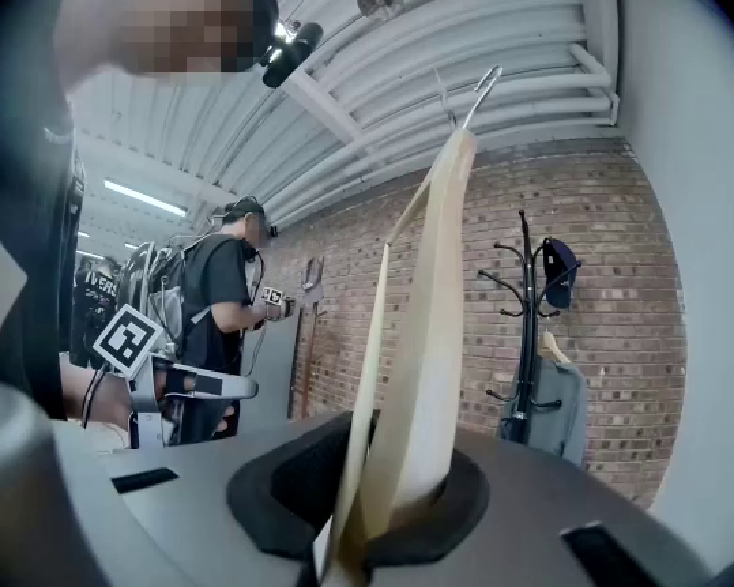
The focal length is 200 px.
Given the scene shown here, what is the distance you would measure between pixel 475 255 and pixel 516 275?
0.257m

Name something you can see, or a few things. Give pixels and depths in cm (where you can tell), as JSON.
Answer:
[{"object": "hanger", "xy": [425, 332]}, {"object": "black coat rack", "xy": [530, 322], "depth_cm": 64.2}, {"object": "grey garment", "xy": [549, 413]}]

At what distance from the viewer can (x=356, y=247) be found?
1704mm

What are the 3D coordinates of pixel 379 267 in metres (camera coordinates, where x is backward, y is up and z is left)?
(-1.504, 0.191, -0.089)

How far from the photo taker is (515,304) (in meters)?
0.923

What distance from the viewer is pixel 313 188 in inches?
71.45

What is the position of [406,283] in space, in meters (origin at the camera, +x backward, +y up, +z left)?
(-1.334, 0.064, -0.258)

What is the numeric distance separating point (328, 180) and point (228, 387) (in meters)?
1.874

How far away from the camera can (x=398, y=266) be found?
1409 mm

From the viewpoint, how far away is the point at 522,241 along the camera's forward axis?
3.158 ft

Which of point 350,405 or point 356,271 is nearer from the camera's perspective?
point 350,405

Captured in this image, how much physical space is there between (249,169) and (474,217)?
94.41 inches

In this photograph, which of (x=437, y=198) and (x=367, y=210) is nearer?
(x=437, y=198)

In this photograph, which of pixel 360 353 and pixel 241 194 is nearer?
pixel 360 353

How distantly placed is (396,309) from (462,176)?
1240mm

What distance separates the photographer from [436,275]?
80 millimetres

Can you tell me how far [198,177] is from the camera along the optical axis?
6.768 feet

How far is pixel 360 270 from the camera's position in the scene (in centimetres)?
161.1
